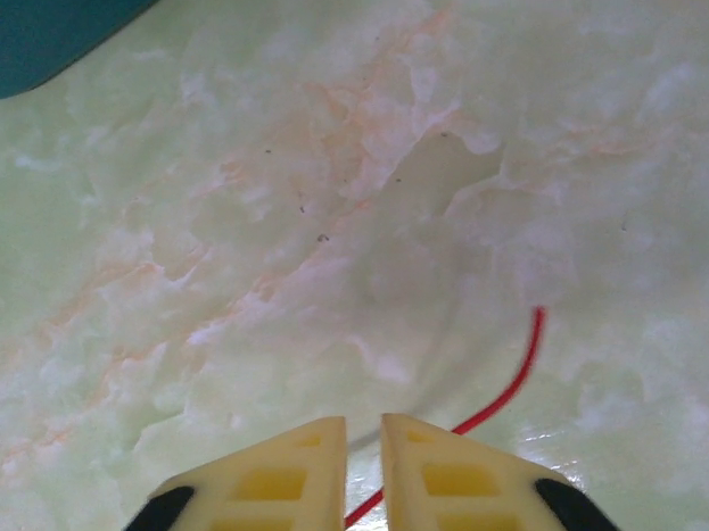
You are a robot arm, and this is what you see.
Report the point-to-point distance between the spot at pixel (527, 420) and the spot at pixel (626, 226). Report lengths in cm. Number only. 8.0
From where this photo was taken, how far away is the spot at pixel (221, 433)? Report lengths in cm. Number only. 17.4
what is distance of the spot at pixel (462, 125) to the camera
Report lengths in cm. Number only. 17.1
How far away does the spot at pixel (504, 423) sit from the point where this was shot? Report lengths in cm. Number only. 16.3
